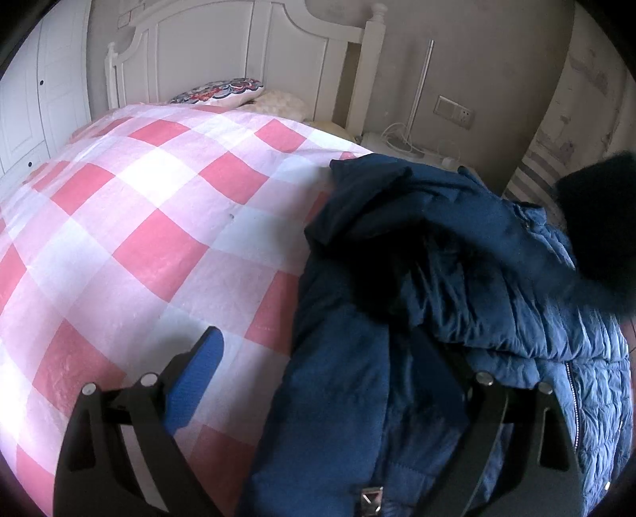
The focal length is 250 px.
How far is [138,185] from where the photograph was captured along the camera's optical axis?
15.8 centimetres

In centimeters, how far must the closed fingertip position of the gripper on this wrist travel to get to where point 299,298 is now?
2.0

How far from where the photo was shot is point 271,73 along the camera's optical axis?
0.744 m

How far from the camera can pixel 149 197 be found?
15.9 cm

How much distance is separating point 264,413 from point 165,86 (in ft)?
4.432

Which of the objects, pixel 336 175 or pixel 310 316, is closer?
pixel 310 316

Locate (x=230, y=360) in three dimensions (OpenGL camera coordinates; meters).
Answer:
(-0.048, -0.055, -0.122)

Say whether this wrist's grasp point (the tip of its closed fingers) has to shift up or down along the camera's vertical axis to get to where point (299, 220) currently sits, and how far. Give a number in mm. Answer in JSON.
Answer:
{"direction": "up", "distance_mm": 69}

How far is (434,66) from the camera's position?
0.609m

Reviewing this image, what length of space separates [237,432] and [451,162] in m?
1.011

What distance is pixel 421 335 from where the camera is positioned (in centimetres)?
10.0

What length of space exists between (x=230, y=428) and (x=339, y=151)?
32.6 cm

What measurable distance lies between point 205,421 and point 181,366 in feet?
0.157

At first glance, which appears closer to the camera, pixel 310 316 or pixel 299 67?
pixel 310 316

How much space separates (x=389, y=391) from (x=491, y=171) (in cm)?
113.3

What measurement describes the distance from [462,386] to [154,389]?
0.105 metres

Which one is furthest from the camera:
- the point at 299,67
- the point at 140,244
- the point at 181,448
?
the point at 299,67

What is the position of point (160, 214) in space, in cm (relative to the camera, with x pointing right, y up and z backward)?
(-12.1, 3.7, -15.9)

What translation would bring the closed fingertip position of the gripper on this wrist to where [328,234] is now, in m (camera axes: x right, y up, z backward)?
(0.008, 0.051, -0.020)

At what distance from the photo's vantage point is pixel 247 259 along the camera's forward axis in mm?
170

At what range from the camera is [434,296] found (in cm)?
11.8

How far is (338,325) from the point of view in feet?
0.402

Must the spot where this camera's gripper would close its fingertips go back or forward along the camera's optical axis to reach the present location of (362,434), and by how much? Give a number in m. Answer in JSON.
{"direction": "back", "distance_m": 0.043}

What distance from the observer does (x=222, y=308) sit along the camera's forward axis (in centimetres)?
14.1

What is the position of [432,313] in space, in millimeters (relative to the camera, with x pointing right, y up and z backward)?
(61, -27, -116)

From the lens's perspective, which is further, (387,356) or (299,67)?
(299,67)

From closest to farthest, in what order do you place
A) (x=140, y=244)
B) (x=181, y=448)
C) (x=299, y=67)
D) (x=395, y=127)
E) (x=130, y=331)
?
1. (x=181, y=448)
2. (x=130, y=331)
3. (x=140, y=244)
4. (x=299, y=67)
5. (x=395, y=127)
